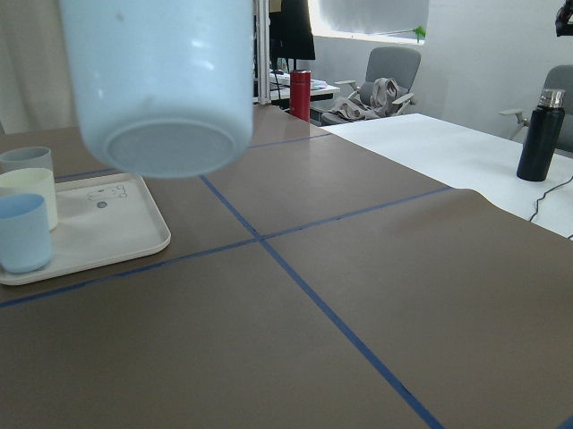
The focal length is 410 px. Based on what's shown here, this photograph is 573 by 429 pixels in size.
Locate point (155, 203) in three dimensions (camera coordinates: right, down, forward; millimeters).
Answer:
(-221, -16, 691)

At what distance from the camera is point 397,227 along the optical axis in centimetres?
64.3

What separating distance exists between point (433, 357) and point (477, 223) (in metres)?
0.318

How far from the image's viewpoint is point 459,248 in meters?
0.586

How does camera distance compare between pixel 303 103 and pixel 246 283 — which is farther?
pixel 303 103

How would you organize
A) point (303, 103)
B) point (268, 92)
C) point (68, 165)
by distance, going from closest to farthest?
1. point (68, 165)
2. point (303, 103)
3. point (268, 92)

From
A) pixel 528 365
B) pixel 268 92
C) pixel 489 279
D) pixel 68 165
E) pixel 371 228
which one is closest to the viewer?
pixel 528 365

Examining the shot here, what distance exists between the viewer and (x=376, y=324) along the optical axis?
1.469 ft

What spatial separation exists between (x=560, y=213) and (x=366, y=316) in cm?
69.2

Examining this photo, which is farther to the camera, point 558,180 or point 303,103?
point 303,103

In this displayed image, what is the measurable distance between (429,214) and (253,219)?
0.943 ft

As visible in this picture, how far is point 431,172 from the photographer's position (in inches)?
44.46

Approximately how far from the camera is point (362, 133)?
1459 millimetres

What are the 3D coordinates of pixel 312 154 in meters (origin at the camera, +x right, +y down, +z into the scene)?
(0.058, -0.136, 0.952)

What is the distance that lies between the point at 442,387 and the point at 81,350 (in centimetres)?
35.0

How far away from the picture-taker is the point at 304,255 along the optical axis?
1.877 feet

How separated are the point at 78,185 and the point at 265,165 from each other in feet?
1.196

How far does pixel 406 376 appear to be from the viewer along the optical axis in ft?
1.264

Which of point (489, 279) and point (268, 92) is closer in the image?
point (489, 279)

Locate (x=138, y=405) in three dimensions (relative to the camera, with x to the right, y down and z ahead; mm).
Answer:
(-129, 166, 357)

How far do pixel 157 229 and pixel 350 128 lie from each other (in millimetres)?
1042

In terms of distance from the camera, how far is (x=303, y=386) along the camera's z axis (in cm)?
37.6

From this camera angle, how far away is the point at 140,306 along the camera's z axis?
47.5 cm
